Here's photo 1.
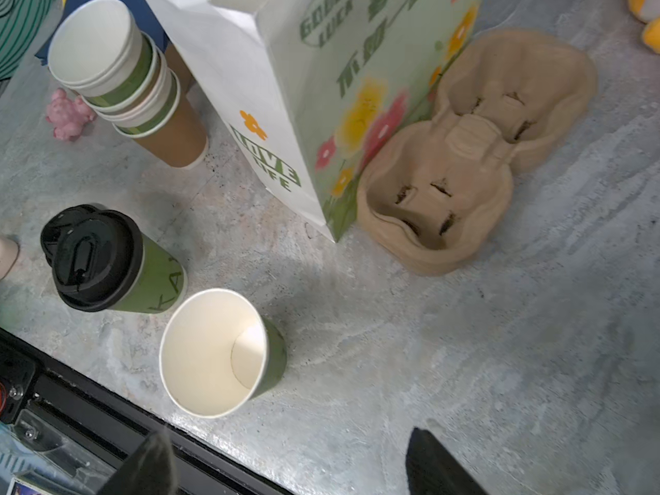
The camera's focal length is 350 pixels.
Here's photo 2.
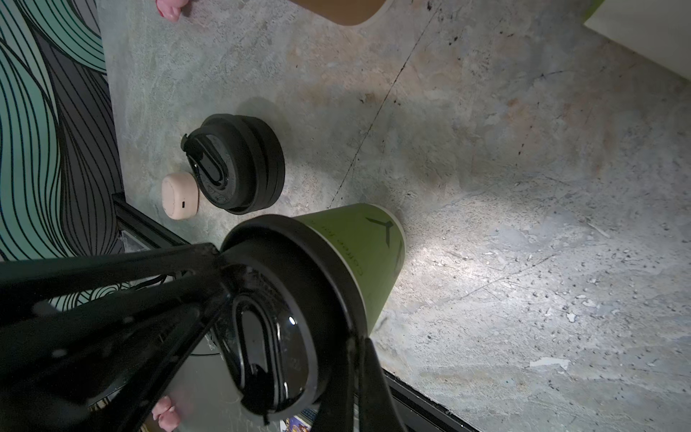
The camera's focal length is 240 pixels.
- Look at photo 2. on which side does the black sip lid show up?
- Left.
